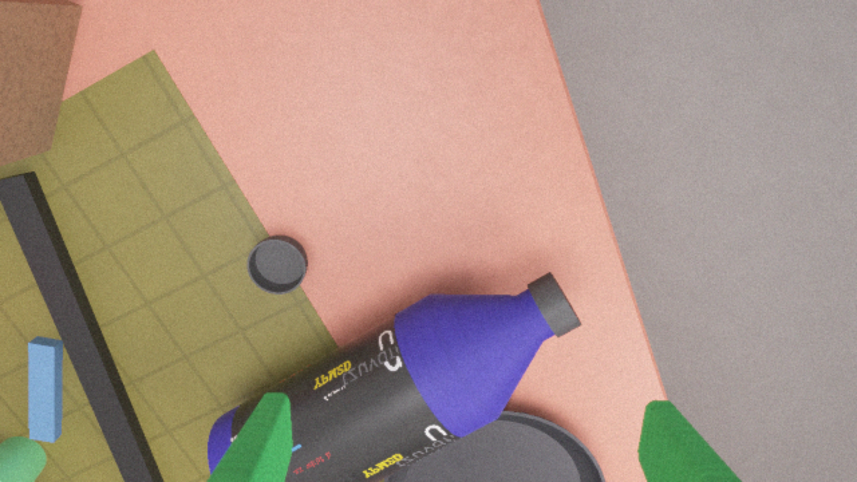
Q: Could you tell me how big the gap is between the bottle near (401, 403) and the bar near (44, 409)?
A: 10 cm
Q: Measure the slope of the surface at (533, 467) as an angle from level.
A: 0 deg
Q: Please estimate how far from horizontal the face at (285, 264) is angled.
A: 0 deg
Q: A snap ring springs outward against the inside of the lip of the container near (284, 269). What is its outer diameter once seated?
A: 3 cm
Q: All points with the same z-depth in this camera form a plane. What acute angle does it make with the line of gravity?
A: 71 deg
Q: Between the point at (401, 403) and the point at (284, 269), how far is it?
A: 10 cm
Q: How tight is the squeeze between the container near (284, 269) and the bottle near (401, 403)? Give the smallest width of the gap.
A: 4 cm
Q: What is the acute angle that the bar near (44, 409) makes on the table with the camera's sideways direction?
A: 79 deg
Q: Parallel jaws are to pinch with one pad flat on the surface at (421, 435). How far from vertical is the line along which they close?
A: 15 deg
